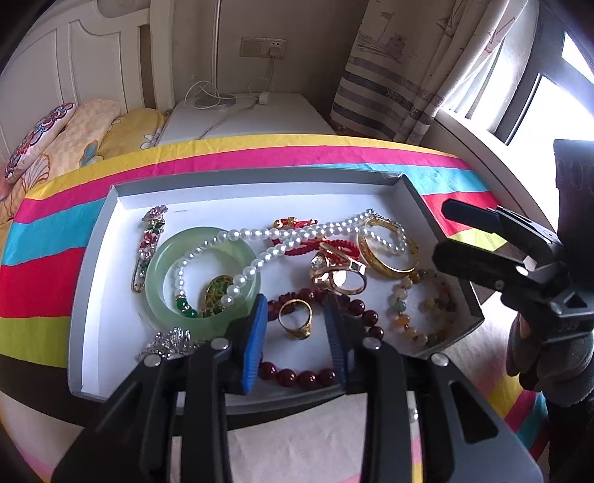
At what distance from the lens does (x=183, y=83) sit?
2.093 ft

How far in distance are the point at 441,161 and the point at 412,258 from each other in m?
0.289

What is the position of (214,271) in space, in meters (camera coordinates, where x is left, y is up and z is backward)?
(0.057, -0.018, -0.152)

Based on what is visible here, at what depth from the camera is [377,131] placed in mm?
650

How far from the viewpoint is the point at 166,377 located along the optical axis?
0.062m

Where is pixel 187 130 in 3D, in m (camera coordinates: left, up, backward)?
(0.305, 0.323, -0.534)

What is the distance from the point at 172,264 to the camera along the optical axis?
0.461ft

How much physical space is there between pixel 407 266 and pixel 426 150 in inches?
12.20

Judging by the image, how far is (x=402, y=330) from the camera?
14.7 centimetres

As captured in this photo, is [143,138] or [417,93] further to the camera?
[143,138]

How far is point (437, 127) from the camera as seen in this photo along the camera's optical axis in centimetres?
45.4

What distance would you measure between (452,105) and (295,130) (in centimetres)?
47.9

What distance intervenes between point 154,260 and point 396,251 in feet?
0.625

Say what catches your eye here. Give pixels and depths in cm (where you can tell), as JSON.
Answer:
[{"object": "grey tray", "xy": [92, 260]}, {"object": "small gold ring", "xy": [296, 318]}, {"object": "dark red bead bracelet", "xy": [286, 377]}, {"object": "pearl necklace", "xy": [259, 236]}, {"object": "green jade bangle", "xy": [163, 282]}, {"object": "curtain", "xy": [408, 74], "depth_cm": 48.5}]

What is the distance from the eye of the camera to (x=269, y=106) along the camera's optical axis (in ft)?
2.220

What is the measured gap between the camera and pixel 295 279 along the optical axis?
16.1 cm

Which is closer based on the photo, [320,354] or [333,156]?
[320,354]

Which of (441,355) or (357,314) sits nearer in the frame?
(441,355)
